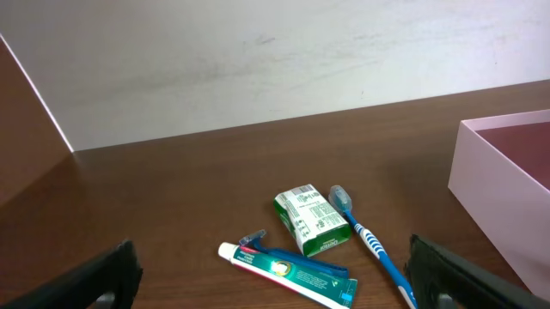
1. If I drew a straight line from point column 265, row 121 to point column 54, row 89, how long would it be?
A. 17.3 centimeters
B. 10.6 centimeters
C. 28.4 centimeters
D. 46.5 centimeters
D.
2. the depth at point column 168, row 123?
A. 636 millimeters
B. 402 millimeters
A.
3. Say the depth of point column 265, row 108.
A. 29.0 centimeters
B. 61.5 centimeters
B.
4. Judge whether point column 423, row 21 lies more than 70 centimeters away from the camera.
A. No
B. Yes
A.
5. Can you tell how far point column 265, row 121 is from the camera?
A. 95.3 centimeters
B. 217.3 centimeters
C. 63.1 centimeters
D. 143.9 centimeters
C.
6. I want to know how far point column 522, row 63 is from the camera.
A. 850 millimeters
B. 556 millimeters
B.
